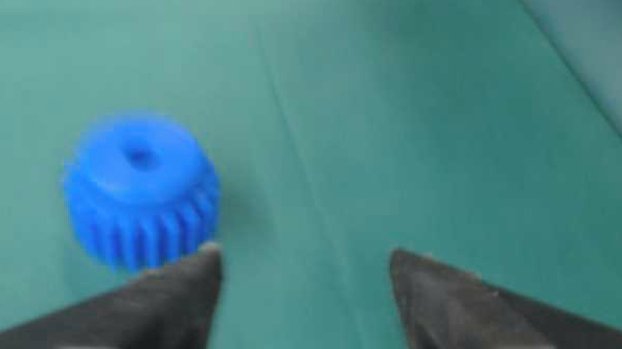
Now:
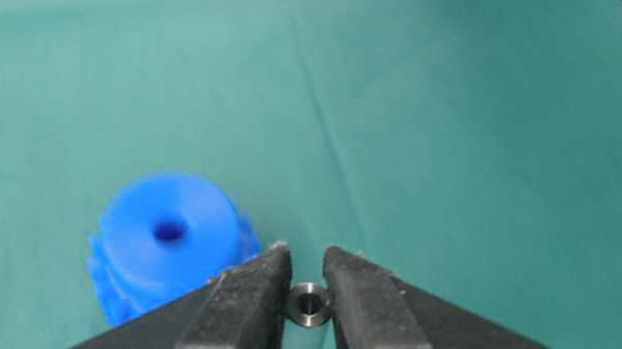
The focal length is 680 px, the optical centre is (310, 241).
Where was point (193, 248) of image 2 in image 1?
[163, 172]
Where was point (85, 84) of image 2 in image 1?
[66, 65]
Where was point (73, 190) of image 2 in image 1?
[52, 147]
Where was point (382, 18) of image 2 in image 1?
[332, 26]
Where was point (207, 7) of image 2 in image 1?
[178, 11]
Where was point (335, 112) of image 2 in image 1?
[289, 96]
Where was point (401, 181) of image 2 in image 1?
[347, 151]
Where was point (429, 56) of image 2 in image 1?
[373, 57]
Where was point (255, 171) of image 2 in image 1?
[217, 139]
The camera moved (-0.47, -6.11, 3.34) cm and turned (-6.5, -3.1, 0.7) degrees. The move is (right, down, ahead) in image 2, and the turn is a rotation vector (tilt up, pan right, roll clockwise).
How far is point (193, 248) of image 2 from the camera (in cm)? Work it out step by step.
In image 1: (163, 172)
Lens distortion: small
Corrected for the turn = (163, 172) rotated by (6.5, 3.1, -0.7) degrees = (198, 96)
Parallax in y = 96 − 248 = -152 px
Pixels from centre = 96 − 241 = -145 px
Depth = (focal length × move down − pixels from centre × move ahead) ÷ parallax = (680 × (-6.11) − (-145) × 3.34) ÷ (-152) = (-4154.8 − (-484.3)) ÷ (-152) = -3670.5 ÷ (-152) = 24.1 cm
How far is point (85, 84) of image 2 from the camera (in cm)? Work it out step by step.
In image 1: (66, 65)
Lens distortion: small
Corrected for the turn = (66, 65) rotated by (6.5, 3.1, -0.7) degrees = (96, -13)
Parallax in y = -13 − 84 = -97 px
Pixels from centre = -13 − 241 = -254 px
Depth = (focal length × move down − pixels from centre × move ahead) ÷ parallax = (680 × (-6.11) − (-254) × 3.34) ÷ (-97) = (-4154.8 − (-848.36)) ÷ (-97) = -3306.44 ÷ (-97) = 34.1 cm
